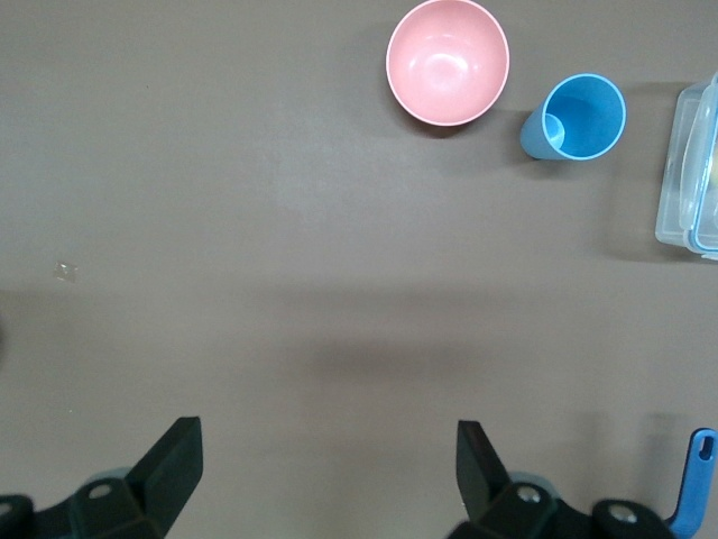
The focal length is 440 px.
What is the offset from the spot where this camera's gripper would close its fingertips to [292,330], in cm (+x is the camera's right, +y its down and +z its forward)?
(-8.1, 1.9, 41.0)

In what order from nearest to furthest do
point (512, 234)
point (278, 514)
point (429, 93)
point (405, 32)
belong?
point (405, 32), point (429, 93), point (512, 234), point (278, 514)

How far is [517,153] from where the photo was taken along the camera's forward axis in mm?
541

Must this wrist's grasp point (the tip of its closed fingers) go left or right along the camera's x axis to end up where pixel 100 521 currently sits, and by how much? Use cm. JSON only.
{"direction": "left", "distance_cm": 4.7}

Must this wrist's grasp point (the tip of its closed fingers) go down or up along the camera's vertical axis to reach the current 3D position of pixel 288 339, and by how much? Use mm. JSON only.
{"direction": "down", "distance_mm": 31}

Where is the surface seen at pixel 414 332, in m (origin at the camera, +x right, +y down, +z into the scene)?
(0.069, 0.081, 0.572)

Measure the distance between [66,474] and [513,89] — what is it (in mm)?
793

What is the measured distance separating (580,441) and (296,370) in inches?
15.69

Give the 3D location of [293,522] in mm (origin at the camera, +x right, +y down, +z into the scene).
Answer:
(-97, 356, 611)

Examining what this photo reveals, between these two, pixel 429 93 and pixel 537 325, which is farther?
pixel 537 325

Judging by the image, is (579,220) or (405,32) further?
(579,220)

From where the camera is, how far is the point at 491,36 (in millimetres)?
481

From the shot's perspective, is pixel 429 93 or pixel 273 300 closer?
pixel 429 93

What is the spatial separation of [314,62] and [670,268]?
0.523 m

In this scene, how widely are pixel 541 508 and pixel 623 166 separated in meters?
0.558

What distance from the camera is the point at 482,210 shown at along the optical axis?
1.806 ft

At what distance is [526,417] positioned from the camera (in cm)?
58.4

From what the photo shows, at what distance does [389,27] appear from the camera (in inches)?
20.66

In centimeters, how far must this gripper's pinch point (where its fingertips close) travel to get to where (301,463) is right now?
48.6

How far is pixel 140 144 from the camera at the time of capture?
0.546m

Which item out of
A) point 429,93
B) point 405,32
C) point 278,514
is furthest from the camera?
point 278,514

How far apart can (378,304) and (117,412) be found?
39.0 cm

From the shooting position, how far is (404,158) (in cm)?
54.4

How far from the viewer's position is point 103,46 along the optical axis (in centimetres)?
53.2

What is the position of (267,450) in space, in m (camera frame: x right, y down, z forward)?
(-0.130, 0.248, 0.597)

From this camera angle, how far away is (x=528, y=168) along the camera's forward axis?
54.3 centimetres

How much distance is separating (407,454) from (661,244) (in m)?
0.432
